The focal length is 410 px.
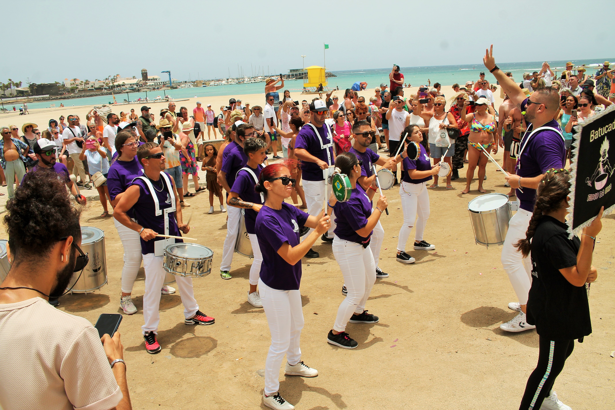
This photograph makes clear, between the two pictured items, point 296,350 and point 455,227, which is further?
point 455,227

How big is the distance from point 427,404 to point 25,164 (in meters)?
11.6

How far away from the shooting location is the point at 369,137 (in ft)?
19.0

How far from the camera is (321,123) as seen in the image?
7.00 metres

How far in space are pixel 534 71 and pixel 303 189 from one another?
735 inches

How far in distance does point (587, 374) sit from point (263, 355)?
312 cm

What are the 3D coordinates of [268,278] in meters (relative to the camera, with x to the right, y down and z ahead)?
(-0.34, 0.64, 3.58)

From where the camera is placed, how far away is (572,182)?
2.39m

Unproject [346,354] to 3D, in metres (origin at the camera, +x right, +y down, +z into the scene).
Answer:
(0.42, 1.61, 4.41)

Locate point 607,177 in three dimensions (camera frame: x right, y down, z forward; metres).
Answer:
(1.85, -0.17, 2.54)

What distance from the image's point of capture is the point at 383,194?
1093cm

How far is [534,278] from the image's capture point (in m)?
3.08

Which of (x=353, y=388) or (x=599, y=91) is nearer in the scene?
(x=353, y=388)

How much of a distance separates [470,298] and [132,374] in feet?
13.5

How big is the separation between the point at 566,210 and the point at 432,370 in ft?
6.64

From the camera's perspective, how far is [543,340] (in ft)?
9.76

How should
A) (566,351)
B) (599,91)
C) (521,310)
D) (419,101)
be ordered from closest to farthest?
(566,351) → (521,310) → (419,101) → (599,91)

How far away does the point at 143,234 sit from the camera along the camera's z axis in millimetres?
4488

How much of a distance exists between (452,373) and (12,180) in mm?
11457

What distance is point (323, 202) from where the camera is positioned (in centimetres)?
719

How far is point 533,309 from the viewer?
9.85 feet

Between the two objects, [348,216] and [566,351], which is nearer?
[566,351]

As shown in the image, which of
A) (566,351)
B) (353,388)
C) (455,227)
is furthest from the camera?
(455,227)
